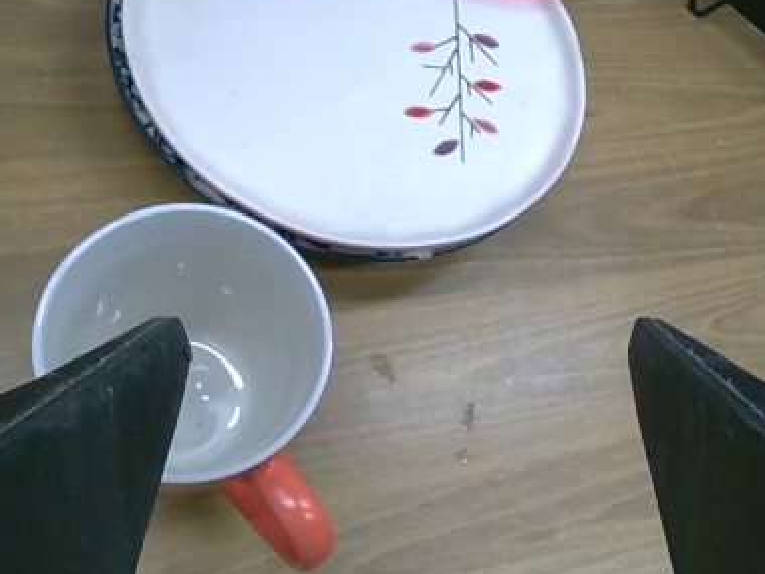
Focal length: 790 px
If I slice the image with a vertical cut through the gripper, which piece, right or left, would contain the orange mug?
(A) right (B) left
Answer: B
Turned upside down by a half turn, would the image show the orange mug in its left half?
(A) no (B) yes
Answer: A
